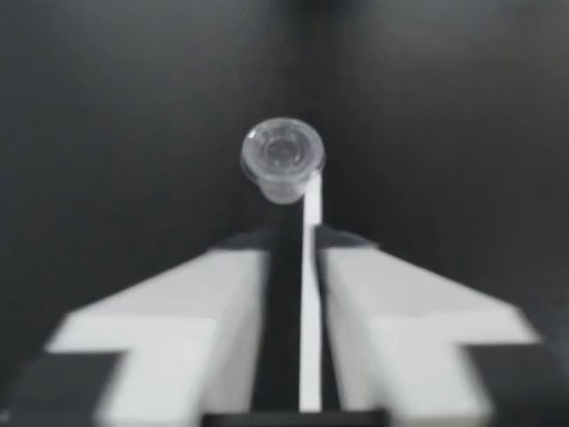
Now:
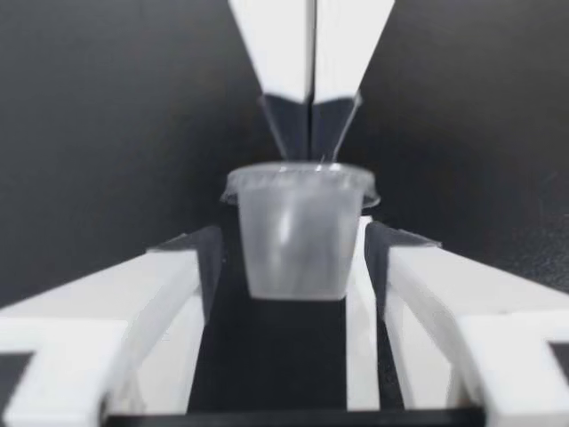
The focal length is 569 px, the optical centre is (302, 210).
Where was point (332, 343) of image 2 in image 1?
[297, 227]
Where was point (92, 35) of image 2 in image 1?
[169, 75]
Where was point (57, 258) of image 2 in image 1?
[152, 185]
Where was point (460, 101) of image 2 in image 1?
[371, 115]
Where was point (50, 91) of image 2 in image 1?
[145, 103]
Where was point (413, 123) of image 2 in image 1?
[345, 125]
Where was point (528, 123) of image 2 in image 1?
[406, 127]
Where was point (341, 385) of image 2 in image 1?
[300, 245]
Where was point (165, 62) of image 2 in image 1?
[210, 91]
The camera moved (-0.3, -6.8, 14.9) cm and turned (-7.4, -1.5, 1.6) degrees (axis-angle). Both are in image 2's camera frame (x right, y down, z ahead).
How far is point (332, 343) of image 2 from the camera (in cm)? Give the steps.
In image 1: (297, 227)
Lens distortion: small
With the camera's turn undone = (297, 227) rotated by (7.4, 1.5, -1.6) degrees = (311, 153)
Disparity in y = 153 − 343 = -190 px
Pixels from centre = 153 − 210 = -57 px
Depth = (focal length × move down − pixels from centre × move ahead) / disparity = (569 × (-6.8) − (-57) × 14.9) / (-190) = (-3869.2 − (-849.3)) / (-190) = -3019.9 / (-190) = 15.9 cm
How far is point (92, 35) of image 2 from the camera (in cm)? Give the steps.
In image 1: (169, 75)
Lens distortion: small
With the camera's turn undone = (169, 75) rotated by (7.4, 1.5, -1.6) degrees = (175, -1)
Disparity in x = 175 − 92 = 83 px
Pixels from centre = 175 − 302 = -127 px
Depth = (focal length × move right − pixels from centre × move ahead) / disparity = (569 × (-0.3) − (-127) × 14.9) / 83 = (-170.7 − (-1892.3)) / 83 = 1721.6 / 83 = 20.7 cm
